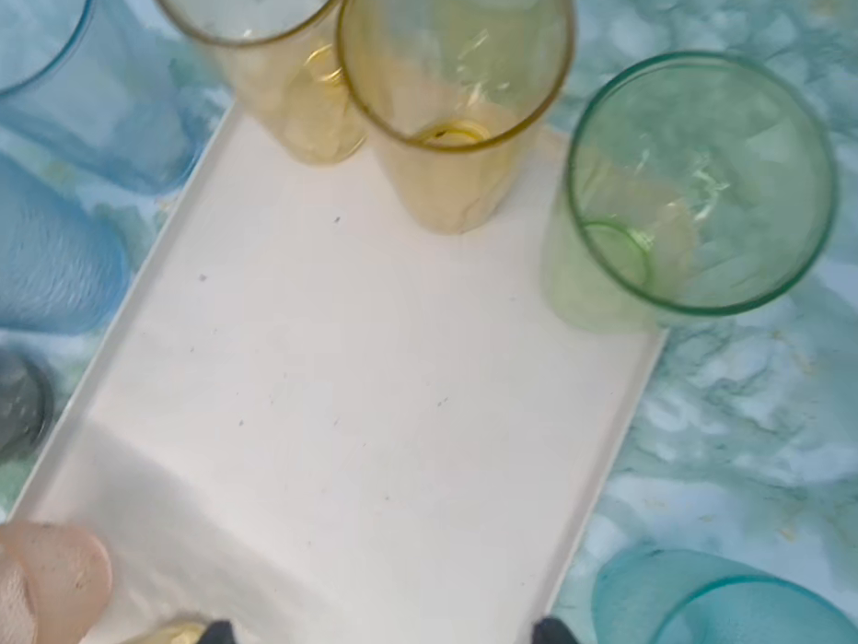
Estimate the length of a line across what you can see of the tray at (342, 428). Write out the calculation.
Real size ≈ 27.5 cm
Edges: (92, 364), (565, 568)
Size in pixels = √((565 - 92)² + (568 - 364)²) = 515 px
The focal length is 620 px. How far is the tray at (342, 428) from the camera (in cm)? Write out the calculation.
Depth = focal length × real size / size in pixels = 620 × 27.5 / 515 = 33.1 cm
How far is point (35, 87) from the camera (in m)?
0.238
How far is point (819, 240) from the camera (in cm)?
19.5
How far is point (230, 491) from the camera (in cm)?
33.5
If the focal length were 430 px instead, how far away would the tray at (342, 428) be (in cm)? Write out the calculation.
Depth = focal length × real size / size in pixels = 430 × 27.5 / 515 = 23.0 cm
